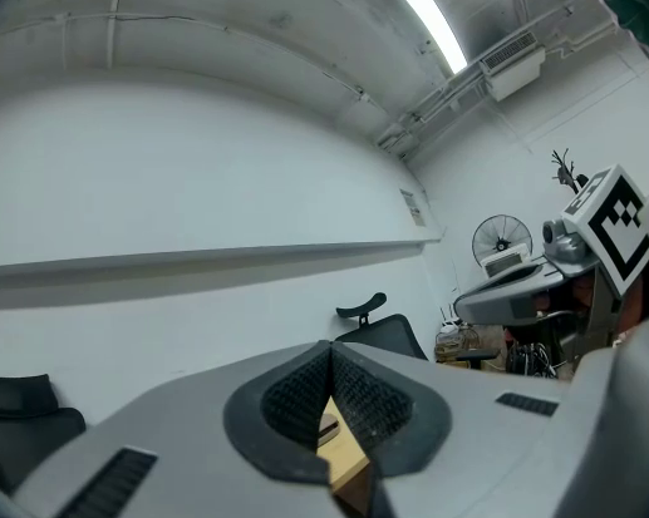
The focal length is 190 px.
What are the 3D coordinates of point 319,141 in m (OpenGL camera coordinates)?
(-0.049, 1.076, -1.544)

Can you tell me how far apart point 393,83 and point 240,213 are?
2.376 metres

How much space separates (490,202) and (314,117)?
2.580 m

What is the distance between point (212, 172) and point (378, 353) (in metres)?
1.084

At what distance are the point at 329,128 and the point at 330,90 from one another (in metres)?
0.398

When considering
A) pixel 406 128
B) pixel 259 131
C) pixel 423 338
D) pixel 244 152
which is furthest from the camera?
pixel 406 128

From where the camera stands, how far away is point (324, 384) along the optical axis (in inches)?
3.85

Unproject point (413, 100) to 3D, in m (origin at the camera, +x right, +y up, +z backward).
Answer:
(1.208, 2.143, -1.942)

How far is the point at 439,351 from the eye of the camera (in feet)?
5.658

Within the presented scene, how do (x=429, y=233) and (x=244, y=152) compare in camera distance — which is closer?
(x=244, y=152)

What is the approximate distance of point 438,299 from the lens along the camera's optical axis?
217.2 centimetres

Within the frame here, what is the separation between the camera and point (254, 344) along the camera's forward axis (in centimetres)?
84.9

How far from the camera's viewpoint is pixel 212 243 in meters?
0.741

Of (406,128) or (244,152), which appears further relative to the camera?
(406,128)

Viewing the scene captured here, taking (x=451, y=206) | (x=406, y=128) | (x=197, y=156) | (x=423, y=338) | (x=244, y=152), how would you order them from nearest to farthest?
(x=197, y=156) → (x=244, y=152) → (x=423, y=338) → (x=406, y=128) → (x=451, y=206)

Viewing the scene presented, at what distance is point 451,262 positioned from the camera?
2.587 meters

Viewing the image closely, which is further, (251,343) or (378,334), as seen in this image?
(378,334)

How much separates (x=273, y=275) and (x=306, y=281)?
0.720 ft

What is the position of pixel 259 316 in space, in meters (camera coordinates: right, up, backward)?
(-0.329, -0.293, -0.911)

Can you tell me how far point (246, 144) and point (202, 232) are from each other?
0.682 meters

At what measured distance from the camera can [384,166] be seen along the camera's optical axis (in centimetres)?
228.1

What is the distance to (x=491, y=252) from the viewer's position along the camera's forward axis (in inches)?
74.95

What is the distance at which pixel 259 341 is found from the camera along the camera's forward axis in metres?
0.867
